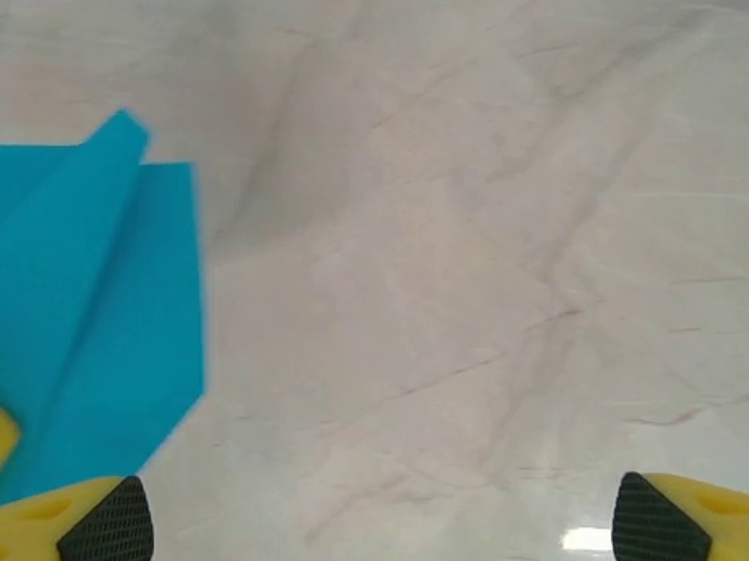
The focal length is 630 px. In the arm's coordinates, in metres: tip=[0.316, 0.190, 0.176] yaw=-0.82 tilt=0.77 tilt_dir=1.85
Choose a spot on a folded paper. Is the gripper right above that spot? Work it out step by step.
Folded paper: at (60, 300)
Where the gripper would land: (696, 318)
Error right in the picture ≈ -0.180 m
Error up in the picture ≈ 0.007 m
Picture right, in the arm's axes = (cos(yaw), sin(yaw)) = (cos(-0.82), sin(-0.82)) = (0.682, -0.731)
Picture up, in the arm's axes = (-sin(yaw), cos(yaw)) = (0.731, 0.682)
Move = error right × picture right + error up × picture up = -0.180 × (0.682, -0.731) + 0.007 × (0.731, 0.682) = (-0.118, 0.136) m
Target = tip + move = (0.316, 0.190) + (-0.118, 0.136) = (0.198, 0.326) m
Distance to move = √((-0.118)² + 0.136²) = 0.180 m
Lined up (within 0.02 m)? 0.180 ≥ 0.02, so no
